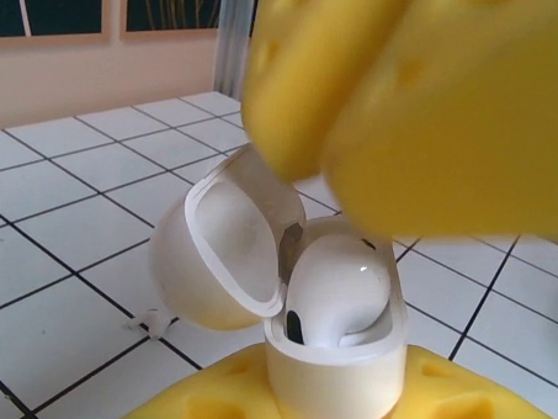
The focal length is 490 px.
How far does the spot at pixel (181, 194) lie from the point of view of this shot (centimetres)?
Close to 58.6 cm.
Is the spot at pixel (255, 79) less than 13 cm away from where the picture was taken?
Yes.
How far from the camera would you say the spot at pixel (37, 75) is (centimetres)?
Looks like 66.6 cm.
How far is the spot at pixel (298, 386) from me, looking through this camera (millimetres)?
Approximately 71 mm.
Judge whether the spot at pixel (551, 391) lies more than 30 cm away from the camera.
Yes.
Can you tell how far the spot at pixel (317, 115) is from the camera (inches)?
Approximately 3.0 in.
